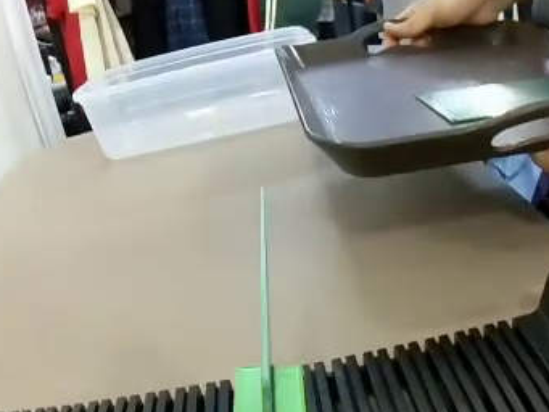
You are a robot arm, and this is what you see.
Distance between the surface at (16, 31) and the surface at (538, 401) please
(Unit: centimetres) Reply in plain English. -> Around 222.9 centimetres.
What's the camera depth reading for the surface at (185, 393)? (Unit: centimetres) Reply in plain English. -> Maybe 28.6 centimetres.
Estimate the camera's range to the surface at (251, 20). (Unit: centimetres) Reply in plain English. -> 183.6 centimetres, roughly.
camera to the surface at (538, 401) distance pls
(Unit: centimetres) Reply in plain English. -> The camera is 23.2 centimetres from the surface at (538, 401).
